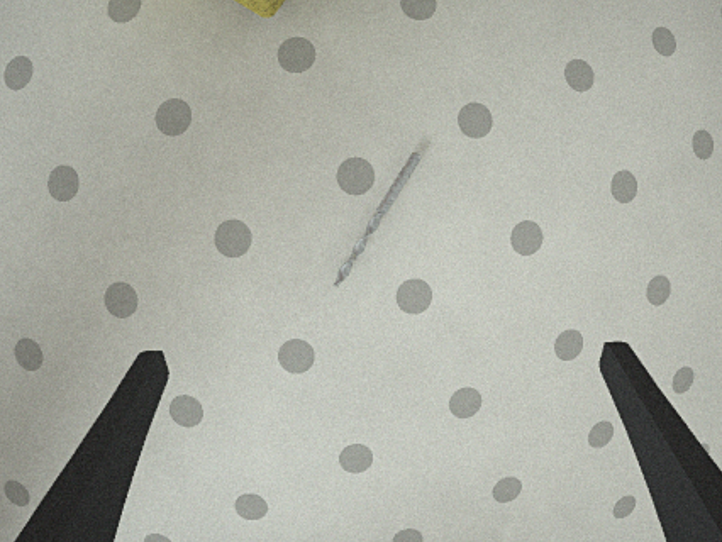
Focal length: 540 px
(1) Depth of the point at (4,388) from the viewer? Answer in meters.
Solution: I'd estimate 0.178 meters.
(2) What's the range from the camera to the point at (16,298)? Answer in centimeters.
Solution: It's 17.4 centimeters away.
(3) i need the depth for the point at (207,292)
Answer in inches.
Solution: I'd estimate 7.1 inches.
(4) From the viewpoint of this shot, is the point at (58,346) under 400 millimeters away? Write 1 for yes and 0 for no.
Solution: 1
